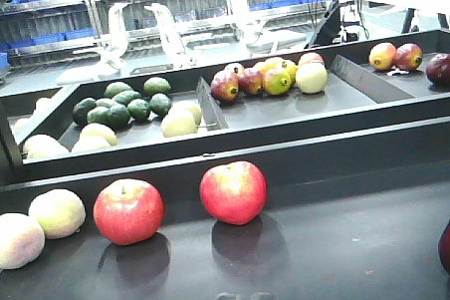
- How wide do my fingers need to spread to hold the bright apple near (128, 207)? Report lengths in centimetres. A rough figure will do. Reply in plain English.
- I'd estimate 10cm.
